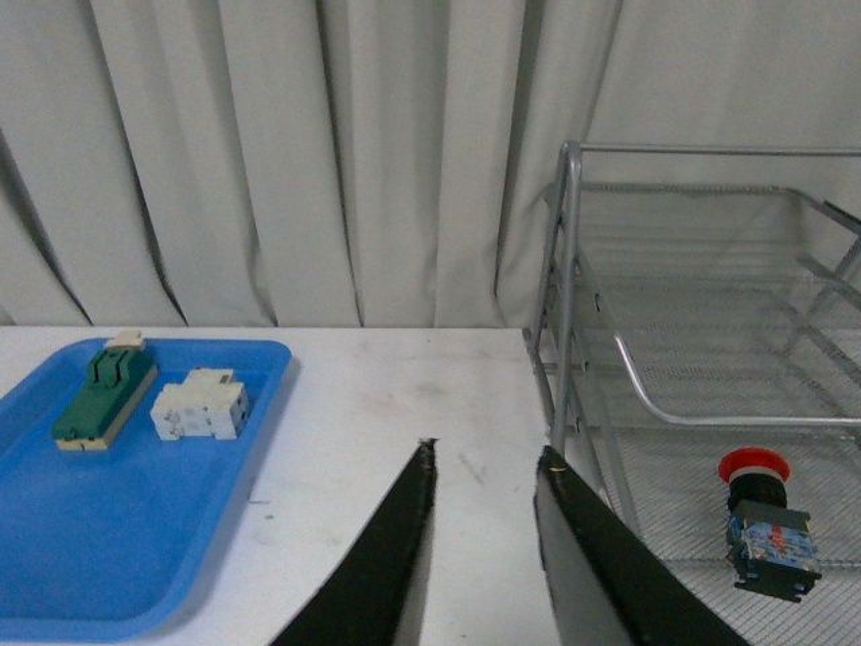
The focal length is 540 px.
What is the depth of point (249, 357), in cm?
59.6
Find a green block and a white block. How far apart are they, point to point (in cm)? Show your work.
Green block: pixel (102, 399), depth ≈ 51.3 cm
White block: pixel (197, 405), depth ≈ 49.4 cm
Difference in the image plane ≈ 10.0 cm
Depth difference = 51.3 - 49.4 = 1.9 cm
Straight-line distance = √(difference in the image plane² + depth difference²) = √(10.0² + 1.9²) = 10.2 cm
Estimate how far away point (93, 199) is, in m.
0.57
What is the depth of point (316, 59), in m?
0.49
